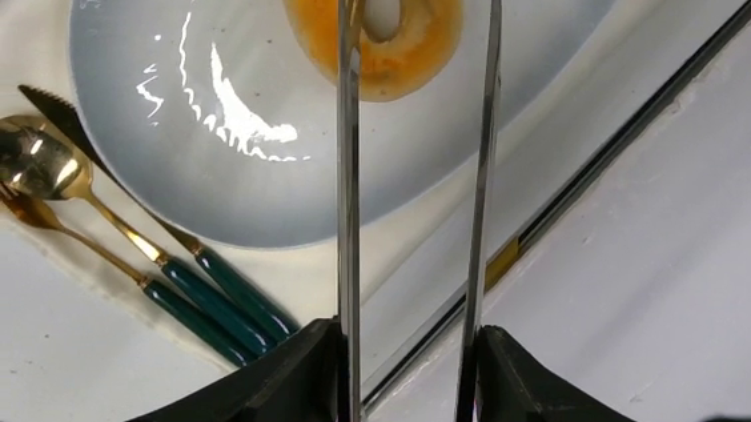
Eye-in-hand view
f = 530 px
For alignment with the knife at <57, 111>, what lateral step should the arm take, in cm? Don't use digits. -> left eighteen centimetres
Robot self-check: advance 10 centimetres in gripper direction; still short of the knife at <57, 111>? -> yes
